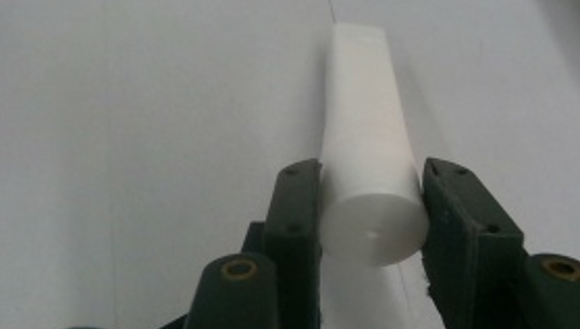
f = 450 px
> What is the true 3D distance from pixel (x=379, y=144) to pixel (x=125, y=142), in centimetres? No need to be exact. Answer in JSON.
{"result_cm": 10}
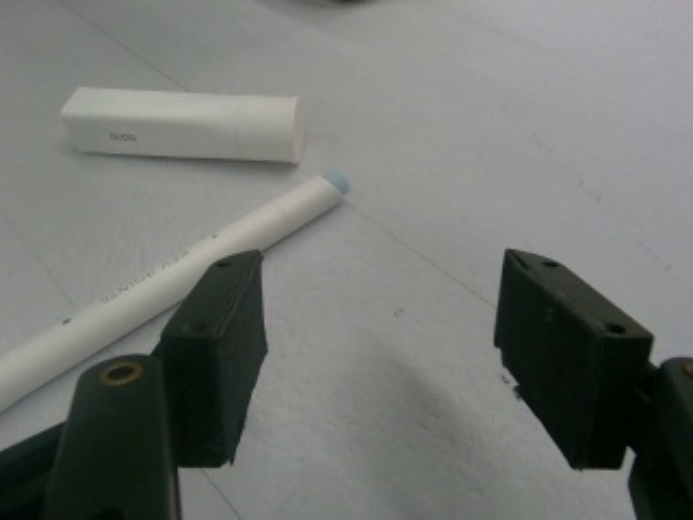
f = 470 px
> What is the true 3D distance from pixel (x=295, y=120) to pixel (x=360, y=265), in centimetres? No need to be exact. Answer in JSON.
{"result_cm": 6}
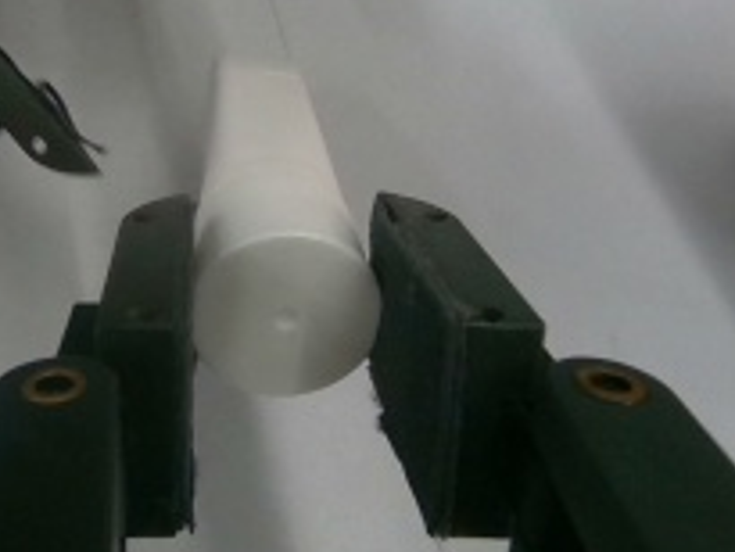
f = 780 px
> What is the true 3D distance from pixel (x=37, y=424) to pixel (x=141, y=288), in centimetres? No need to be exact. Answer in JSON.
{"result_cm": 2}
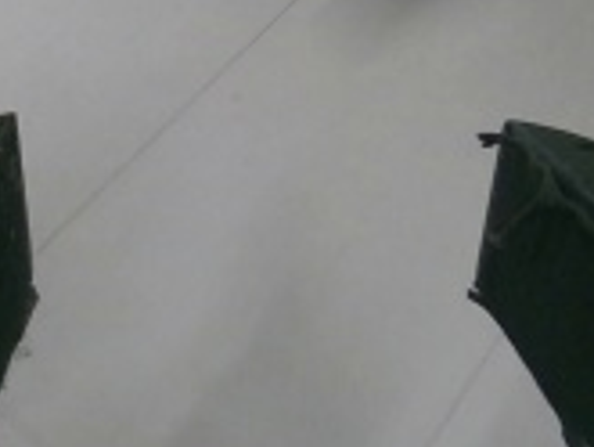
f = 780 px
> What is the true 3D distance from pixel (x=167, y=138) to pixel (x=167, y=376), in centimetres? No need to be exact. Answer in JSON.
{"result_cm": 6}
